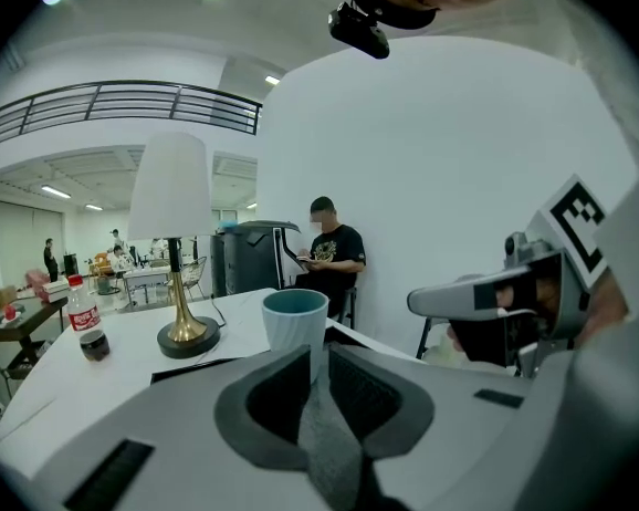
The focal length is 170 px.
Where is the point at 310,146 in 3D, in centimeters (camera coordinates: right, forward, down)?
(-9.9, 167.6, -120.5)

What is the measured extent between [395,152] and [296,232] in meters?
1.090

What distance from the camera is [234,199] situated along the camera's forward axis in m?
5.337

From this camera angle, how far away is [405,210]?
105.7 cm

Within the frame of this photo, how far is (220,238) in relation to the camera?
1737 millimetres

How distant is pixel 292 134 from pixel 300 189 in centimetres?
82.6

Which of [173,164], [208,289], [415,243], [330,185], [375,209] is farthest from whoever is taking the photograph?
[208,289]

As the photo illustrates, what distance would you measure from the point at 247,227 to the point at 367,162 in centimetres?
107.6

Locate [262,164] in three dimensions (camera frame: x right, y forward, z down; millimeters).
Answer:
(-927, 2500, -1510)

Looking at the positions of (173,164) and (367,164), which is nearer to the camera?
(173,164)

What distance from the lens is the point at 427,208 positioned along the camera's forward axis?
3.133 ft

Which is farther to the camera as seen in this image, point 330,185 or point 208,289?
point 208,289

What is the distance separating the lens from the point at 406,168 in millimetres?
1023

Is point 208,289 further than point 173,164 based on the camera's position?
Yes

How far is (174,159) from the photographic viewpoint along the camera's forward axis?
18.8 centimetres

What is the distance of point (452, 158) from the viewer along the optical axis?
31.74 inches

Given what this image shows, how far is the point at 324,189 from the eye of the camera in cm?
156.9

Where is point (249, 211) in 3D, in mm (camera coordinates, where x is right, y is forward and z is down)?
(-3110, 7026, -1967)

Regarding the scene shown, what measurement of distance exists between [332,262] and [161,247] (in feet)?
16.354

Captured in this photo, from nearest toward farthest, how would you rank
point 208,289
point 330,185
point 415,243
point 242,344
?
1. point 242,344
2. point 415,243
3. point 330,185
4. point 208,289

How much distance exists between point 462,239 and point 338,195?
1.021 metres

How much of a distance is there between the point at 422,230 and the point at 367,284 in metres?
0.582

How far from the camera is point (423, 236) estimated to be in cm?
98.2
